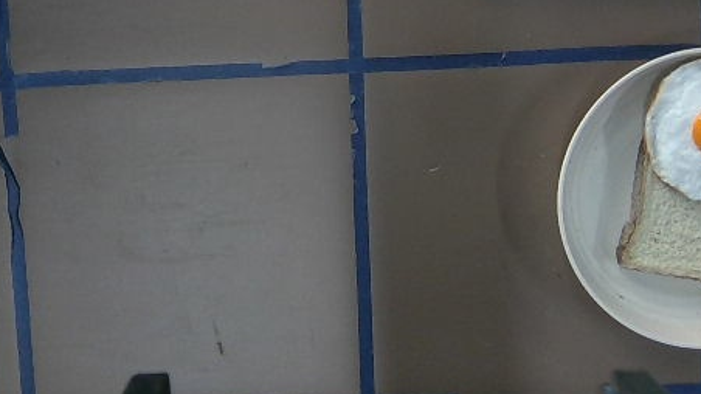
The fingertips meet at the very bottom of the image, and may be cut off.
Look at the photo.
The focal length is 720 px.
The plate at (681,312) left of the gripper? Write 1 for yes and 0 for no.
0

What is the depth gap between the gripper fingertips and the plate at (681,312), along the approach direction only in centimetres? Digits only.
32.1

